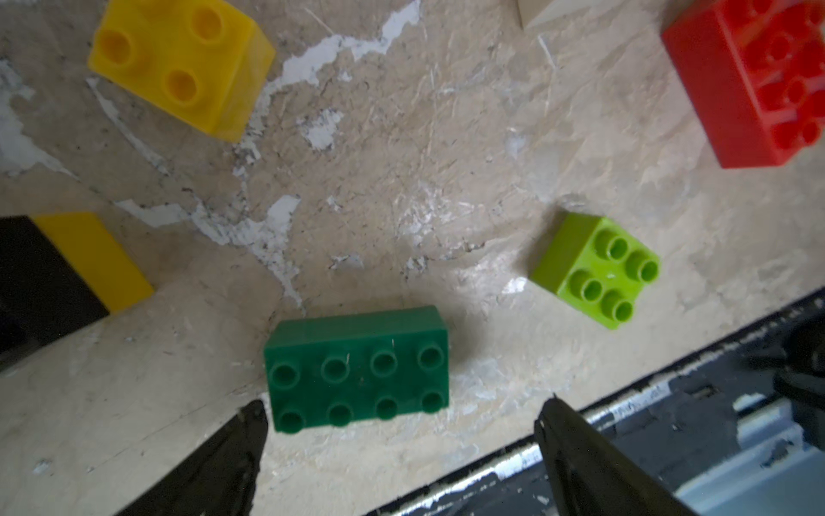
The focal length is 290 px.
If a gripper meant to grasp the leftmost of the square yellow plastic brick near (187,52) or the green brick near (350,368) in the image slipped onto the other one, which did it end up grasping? the green brick
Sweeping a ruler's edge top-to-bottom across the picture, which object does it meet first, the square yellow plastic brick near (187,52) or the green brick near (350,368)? the square yellow plastic brick
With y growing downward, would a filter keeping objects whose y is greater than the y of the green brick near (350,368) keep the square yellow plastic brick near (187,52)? no
